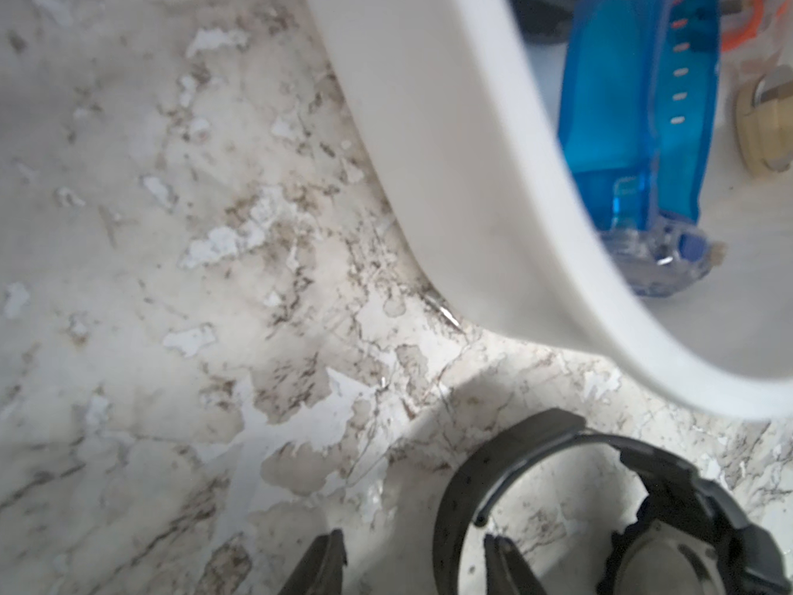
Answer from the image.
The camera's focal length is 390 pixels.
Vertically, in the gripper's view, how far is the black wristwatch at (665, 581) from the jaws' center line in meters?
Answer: 0.018m down
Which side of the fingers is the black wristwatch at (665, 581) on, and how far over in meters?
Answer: 0.070m right
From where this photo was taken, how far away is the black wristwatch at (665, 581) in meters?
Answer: 0.108m
